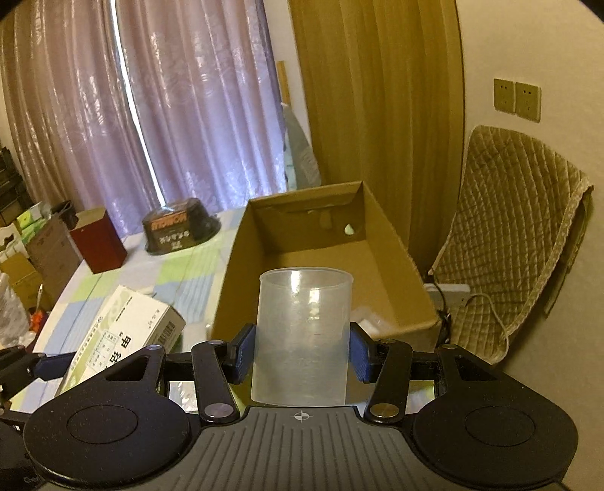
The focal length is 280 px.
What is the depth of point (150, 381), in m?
0.064
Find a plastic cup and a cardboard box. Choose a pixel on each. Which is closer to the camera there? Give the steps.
Plastic cup: at (302, 333), depth ≈ 11.7 cm
Cardboard box: at (133, 321), depth ≈ 17.3 cm
Comparison: 11.7 < 17.3
Closer to the camera: plastic cup
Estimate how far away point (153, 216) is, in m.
0.624
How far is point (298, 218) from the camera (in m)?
0.514
